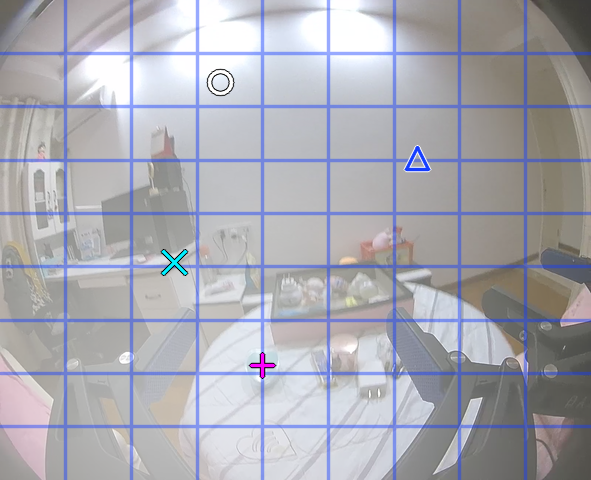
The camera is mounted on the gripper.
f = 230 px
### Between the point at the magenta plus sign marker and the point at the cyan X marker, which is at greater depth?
The point at the cyan X marker

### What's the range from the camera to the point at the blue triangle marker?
1.42m

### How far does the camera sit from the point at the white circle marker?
1.29m

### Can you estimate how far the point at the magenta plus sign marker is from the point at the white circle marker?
1.72m

